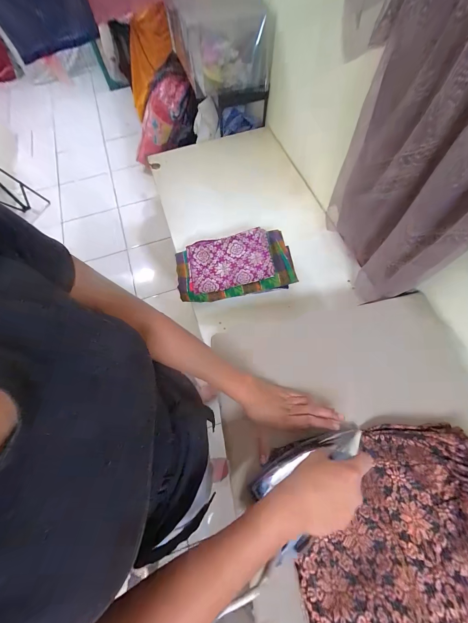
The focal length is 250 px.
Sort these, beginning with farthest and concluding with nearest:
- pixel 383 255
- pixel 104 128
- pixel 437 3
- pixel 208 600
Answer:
pixel 104 128 > pixel 383 255 > pixel 437 3 > pixel 208 600

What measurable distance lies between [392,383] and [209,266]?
475 mm

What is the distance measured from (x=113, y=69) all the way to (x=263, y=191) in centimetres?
199.3

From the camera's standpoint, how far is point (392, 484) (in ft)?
1.321

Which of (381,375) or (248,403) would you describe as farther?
(381,375)

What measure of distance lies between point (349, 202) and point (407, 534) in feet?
2.093

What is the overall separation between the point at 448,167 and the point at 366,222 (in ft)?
0.715

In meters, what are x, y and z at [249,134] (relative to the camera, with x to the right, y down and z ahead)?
(0.059, -0.672, 0.955)

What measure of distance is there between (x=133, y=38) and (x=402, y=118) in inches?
82.43

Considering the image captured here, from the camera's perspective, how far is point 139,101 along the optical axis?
2.003 m

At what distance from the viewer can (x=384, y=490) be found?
15.64 inches

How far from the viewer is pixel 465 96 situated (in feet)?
1.116

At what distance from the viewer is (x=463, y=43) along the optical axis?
0.327 metres

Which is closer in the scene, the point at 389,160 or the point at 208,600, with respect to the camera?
the point at 208,600

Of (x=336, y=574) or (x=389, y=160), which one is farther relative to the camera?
(x=389, y=160)

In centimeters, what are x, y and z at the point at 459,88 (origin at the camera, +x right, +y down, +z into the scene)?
(30.3, -30.0, 33.7)

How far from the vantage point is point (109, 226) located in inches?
72.16

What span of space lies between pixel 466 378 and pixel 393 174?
0.389 meters

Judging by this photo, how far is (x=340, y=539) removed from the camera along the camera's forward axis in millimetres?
373

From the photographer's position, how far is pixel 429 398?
444 mm

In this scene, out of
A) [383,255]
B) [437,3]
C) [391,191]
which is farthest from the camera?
[383,255]

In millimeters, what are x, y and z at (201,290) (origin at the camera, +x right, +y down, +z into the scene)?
(-83, -52, 633)

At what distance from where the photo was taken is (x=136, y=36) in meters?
1.597
